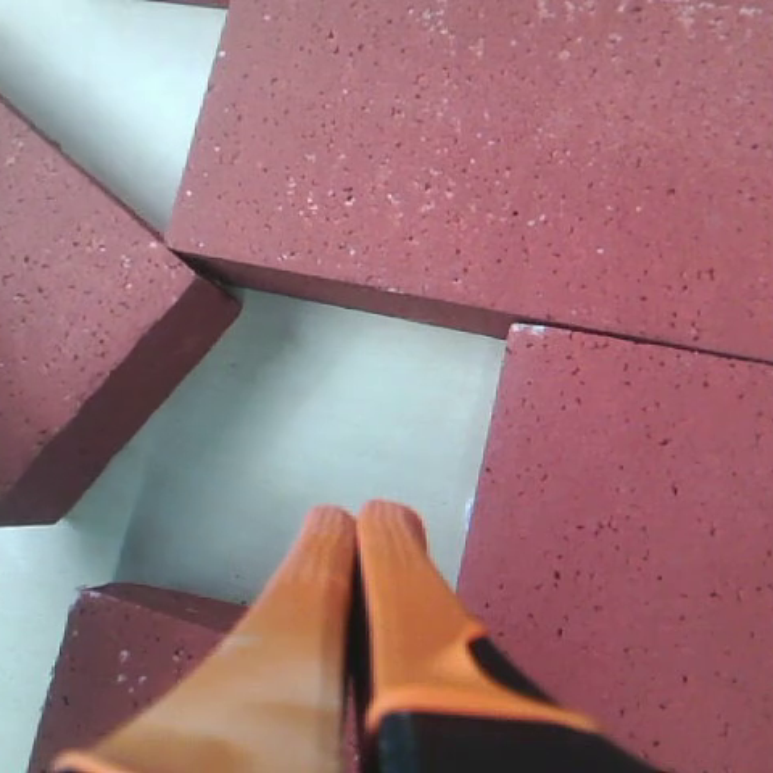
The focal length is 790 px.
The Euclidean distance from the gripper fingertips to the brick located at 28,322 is 22.3 centimetres.
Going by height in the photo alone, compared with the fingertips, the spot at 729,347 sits higher.
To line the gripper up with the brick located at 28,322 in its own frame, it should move 12.3 centimetres to the left and 2.2 centimetres down.
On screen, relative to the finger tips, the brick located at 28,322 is higher.
